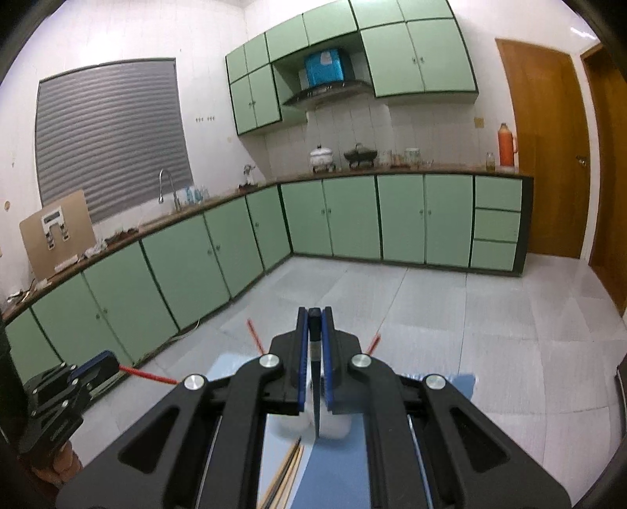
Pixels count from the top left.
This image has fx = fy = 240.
[INFO] less depth (the surface at (113, 303) vs the surface at (180, 283)): The surface at (113, 303).
[INFO] the surface at (480, 284) depth estimate: 1.44 metres.
[INFO] the surface at (449, 291) compared to the surface at (361, 234), nearer: The surface at (449, 291).
